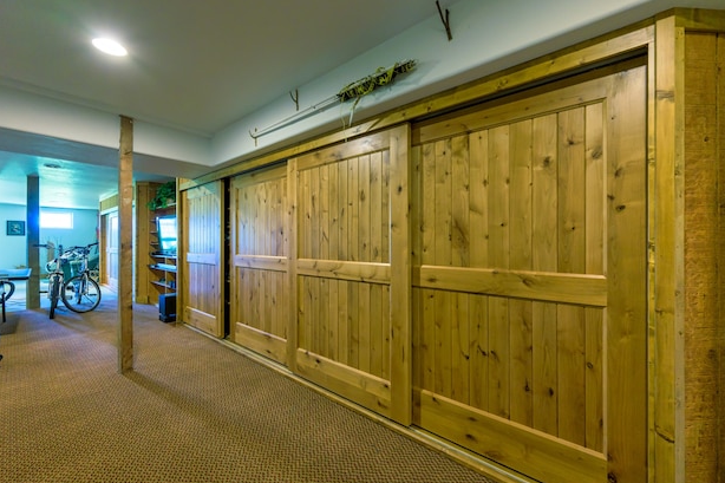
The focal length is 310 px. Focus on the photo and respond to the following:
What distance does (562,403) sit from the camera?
1.53m

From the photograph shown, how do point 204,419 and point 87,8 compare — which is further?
point 204,419

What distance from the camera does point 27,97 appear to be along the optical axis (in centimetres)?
245

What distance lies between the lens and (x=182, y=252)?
4.57 m

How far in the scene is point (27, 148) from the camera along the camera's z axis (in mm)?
2843

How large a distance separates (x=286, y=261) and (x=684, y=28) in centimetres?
284

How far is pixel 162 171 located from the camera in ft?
12.8

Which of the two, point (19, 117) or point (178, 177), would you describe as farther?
point (178, 177)

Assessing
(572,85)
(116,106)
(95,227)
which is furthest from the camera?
(95,227)

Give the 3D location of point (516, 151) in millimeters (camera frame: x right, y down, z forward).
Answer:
(814, -475, 1645)

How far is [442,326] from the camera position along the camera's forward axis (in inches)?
75.6

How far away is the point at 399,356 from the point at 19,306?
774 centimetres

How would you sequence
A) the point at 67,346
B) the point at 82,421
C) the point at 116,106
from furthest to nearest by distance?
the point at 67,346 → the point at 116,106 → the point at 82,421

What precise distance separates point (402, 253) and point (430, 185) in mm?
468

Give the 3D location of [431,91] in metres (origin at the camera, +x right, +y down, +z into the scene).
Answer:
(0.41, -0.89, 1.84)

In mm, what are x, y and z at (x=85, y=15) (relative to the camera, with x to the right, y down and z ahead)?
(-1520, -1236, 1658)

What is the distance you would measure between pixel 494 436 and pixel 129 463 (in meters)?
2.04

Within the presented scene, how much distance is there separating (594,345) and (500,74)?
1.41 m

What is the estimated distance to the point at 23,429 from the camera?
1955 mm

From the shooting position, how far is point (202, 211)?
421cm

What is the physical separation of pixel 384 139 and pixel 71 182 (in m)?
7.36

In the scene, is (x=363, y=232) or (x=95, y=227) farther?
(x=95, y=227)

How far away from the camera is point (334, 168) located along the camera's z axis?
250 cm
